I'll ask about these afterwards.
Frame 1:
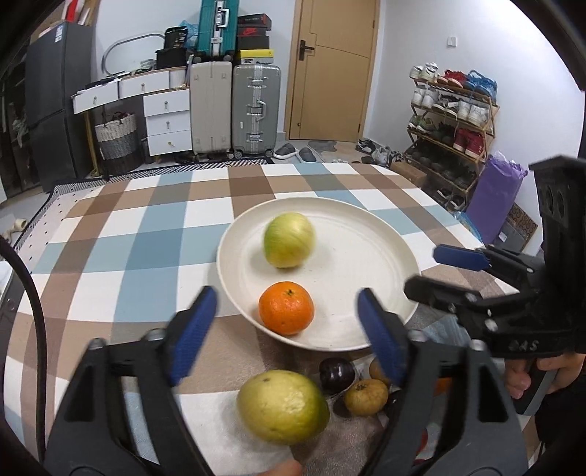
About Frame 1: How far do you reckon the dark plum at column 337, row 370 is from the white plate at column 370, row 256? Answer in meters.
Close to 0.146 meters.
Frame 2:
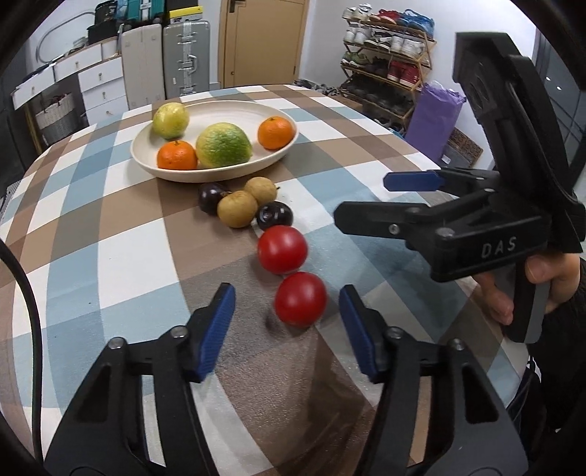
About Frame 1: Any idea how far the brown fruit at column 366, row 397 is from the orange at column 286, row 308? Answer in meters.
Somewhere around 0.093 meters.
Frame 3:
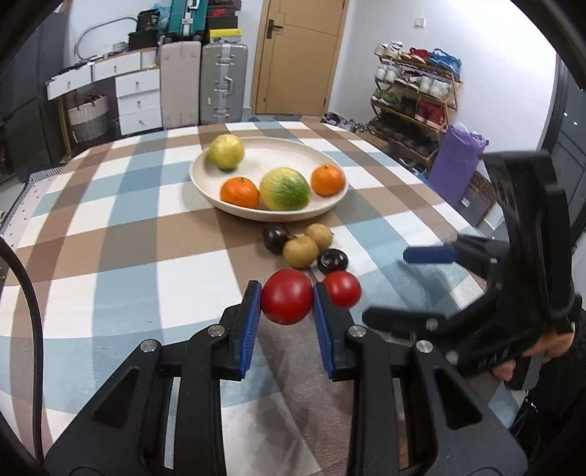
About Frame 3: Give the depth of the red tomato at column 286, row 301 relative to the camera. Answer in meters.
Approximately 0.100 meters.
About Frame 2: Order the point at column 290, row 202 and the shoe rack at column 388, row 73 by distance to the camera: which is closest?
That would be the point at column 290, row 202.
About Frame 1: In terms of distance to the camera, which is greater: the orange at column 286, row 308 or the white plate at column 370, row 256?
That would be the white plate.
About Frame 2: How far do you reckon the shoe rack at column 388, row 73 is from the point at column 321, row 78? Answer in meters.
Just about 1.087 meters.
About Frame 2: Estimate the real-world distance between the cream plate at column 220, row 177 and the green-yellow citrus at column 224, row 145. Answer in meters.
That's roughly 0.031 meters.
